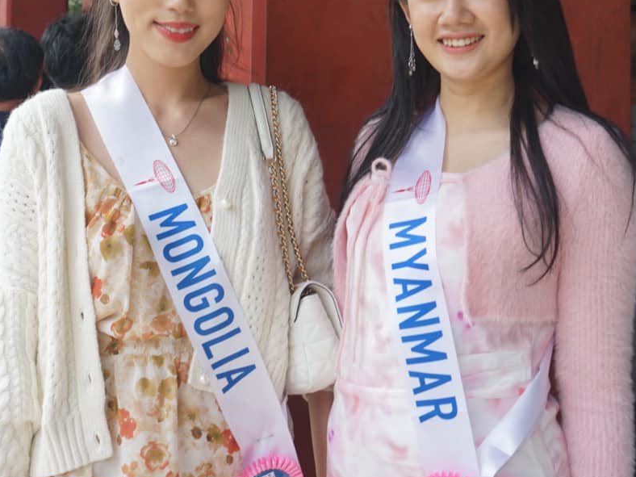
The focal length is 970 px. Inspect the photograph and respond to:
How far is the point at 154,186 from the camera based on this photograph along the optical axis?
1541mm

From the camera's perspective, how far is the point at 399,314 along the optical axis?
4.85 ft

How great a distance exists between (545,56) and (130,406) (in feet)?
2.76

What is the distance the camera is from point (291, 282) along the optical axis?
5.41 feet

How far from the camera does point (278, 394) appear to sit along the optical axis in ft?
5.30

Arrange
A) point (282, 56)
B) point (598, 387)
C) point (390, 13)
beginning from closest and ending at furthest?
point (598, 387) → point (390, 13) → point (282, 56)

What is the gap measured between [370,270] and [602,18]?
122cm

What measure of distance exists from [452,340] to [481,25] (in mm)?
480

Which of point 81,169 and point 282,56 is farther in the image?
point 282,56

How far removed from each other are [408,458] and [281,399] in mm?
251

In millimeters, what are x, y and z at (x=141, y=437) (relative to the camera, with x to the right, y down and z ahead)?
(-275, 310, 1511)

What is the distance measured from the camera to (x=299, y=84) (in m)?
2.11

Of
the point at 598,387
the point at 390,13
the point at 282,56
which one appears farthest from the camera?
the point at 282,56

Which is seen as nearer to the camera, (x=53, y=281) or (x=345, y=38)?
(x=53, y=281)

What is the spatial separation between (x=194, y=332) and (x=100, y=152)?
0.33 meters

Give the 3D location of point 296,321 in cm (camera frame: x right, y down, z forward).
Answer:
(-4, 14, 163)

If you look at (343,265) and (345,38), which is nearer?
(343,265)

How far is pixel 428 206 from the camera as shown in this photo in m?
1.50

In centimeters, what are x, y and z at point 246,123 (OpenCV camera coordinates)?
(-12, -20, 165)

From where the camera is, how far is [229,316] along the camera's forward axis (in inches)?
60.9

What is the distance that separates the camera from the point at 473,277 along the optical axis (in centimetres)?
146

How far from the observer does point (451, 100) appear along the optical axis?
63.4 inches

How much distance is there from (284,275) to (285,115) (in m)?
0.28
